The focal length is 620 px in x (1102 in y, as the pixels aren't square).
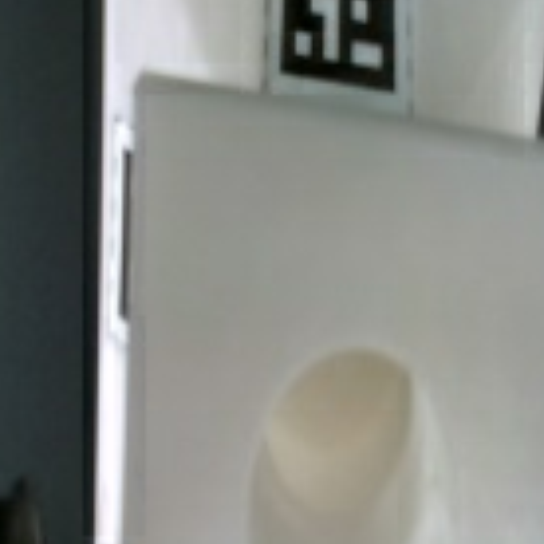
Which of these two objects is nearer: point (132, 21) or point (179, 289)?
point (179, 289)

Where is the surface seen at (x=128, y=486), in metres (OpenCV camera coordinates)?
(-0.017, 0.015, 0.077)

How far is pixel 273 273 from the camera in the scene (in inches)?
2.80

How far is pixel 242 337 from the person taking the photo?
0.072m

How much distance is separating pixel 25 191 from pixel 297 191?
0.085m

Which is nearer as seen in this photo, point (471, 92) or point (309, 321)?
point (309, 321)

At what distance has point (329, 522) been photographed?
0.092m

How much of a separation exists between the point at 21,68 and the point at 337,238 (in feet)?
0.282

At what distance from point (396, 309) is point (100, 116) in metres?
0.079

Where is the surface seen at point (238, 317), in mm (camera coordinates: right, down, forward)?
(-4, 3, 72)

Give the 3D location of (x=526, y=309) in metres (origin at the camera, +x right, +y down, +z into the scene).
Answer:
(0.030, 0.002, 0.073)

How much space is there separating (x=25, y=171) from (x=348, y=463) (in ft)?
0.261

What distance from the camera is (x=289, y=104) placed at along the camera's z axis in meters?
0.069

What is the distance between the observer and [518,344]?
0.074 metres

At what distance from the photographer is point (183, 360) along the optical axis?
73 mm

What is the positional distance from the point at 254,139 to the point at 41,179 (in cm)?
8.1

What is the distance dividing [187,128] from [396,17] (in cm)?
5.8

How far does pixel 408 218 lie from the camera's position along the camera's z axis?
0.071 metres

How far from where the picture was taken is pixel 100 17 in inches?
4.92

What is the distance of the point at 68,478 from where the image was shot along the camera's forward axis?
14.7 centimetres
